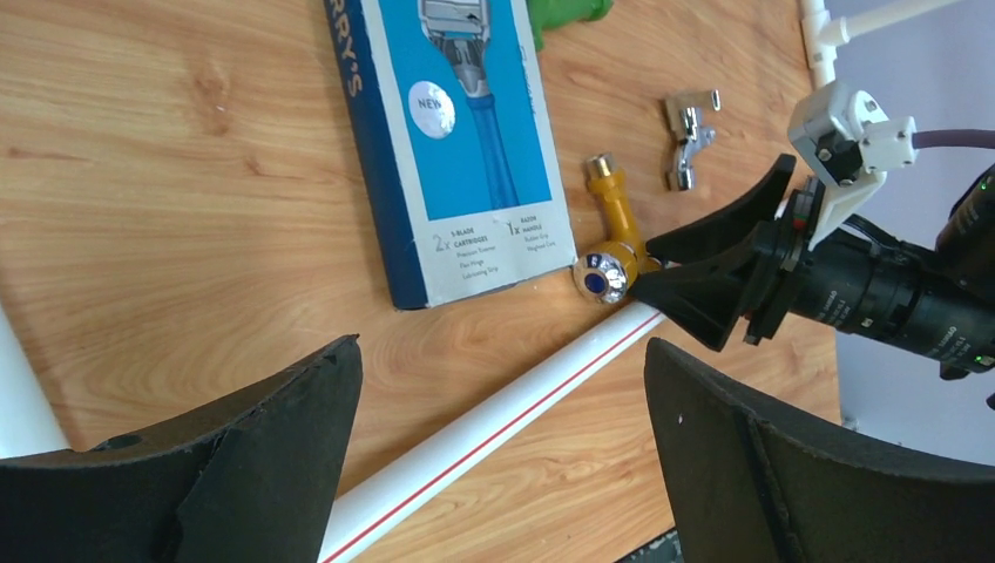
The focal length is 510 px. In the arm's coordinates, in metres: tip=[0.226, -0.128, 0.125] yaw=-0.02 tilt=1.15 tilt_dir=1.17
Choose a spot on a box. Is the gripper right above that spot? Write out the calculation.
Box: pixel (437, 55)
Spot straight below the gripper: (337, 343)
Offset right in the image ≈ 0.030 m
Offset up in the image ≈ 0.145 m
Image right, in the arm's axes = (cos(yaw), sin(yaw)) = (cos(-0.02), sin(-0.02)) = (1.000, -0.020)
Image up, in the arm's axes = (-sin(yaw), cos(yaw)) = (0.020, 1.000)
Move = offset right × image right + offset up × image up = 0.030 × (1.000, -0.020) + 0.145 × (0.020, 1.000) = (0.033, 0.144) m
New position = tip + move = (0.226, -0.128) + (0.033, 0.144) = (0.259, 0.016) m
Length of the move = √(0.033² + 0.144²) = 0.148 m
Lined up (within 0.02 m)? 0.148 ≥ 0.02, so no
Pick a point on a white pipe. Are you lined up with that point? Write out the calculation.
White pipe: pixel (371, 509)
Spot straight below the gripper: (337, 343)
Offset right in the image ≈ 0.009 m
Offset up in the image ≈ -0.073 m
Image right, in the arm's axes = (cos(yaw), sin(yaw)) = (cos(-0.02), sin(-0.02)) = (1.000, -0.020)
Image up, in the arm's axes = (-sin(yaw), cos(yaw)) = (0.020, 1.000)
Move = offset right × image right + offset up × image up = 0.009 × (1.000, -0.020) + (-0.073) × (0.020, 1.000) = (0.008, -0.073) m
New position = tip + move = (0.226, -0.128) + (0.008, -0.073) = (0.234, -0.201) m
Length of the move = √(0.008² + (-0.073)²) = 0.073 m
Lined up (within 0.02 m)? 0.073 ≥ 0.02, so no
